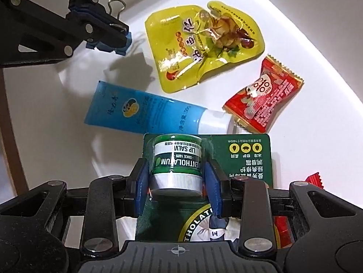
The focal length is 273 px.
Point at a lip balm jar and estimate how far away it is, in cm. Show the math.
Location: (177, 166)
Opposite edges: (176, 134), (176, 200)
Size in pixels = 200 - 134 = 66 px
Physical size ≈ 3.5 cm
Distance = focal length * physical size / size in pixels = 273 * 3.5 / 66 = 14.5 cm
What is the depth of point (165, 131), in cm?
22.2
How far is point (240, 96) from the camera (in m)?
0.225
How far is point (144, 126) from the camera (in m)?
0.231
